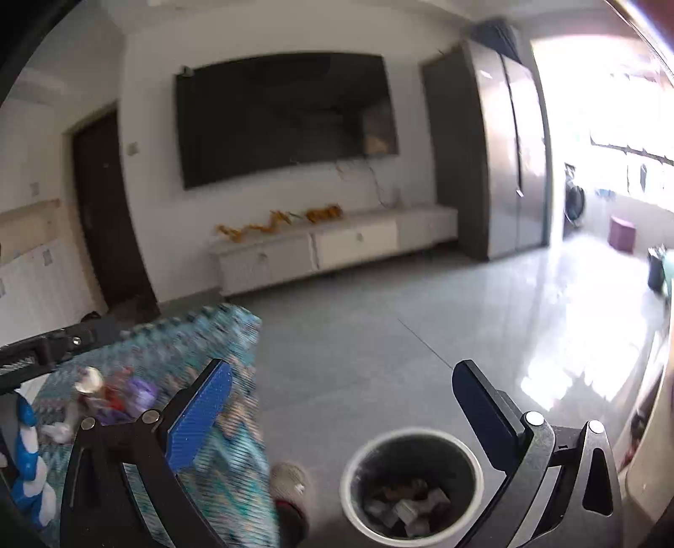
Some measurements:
[INFO] more distant of point [128, 331] / point [565, 289]: point [565, 289]
[INFO] which farther point [450, 184] or point [156, 296]: point [450, 184]
[INFO] point [501, 300] distance to camera (meters): 1.3
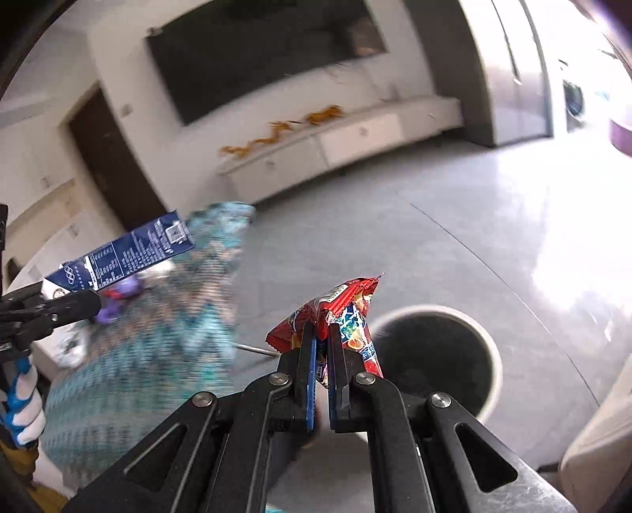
[INFO] more distant of point [357, 359] / point [131, 142]: point [131, 142]
[INFO] which farther point [132, 214] or point [118, 326]: point [132, 214]
[INFO] point [479, 125] distance to camera (meters): 1.3
